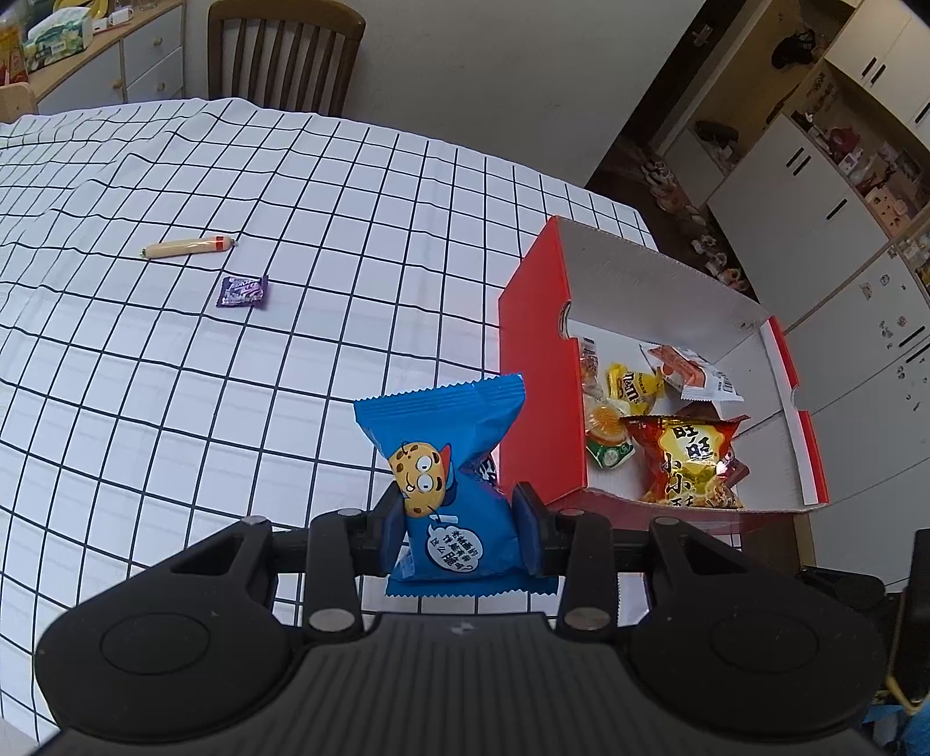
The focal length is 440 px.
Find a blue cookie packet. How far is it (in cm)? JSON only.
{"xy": [437, 437], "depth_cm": 13.4}
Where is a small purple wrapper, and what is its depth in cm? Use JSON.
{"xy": [240, 289], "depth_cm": 30.9}
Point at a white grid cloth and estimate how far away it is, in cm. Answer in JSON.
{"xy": [160, 416], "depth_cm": 25.4}
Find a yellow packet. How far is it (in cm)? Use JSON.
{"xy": [631, 387], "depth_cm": 36.3}
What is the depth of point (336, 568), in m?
0.075
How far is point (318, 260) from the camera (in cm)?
35.7
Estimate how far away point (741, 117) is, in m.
2.054
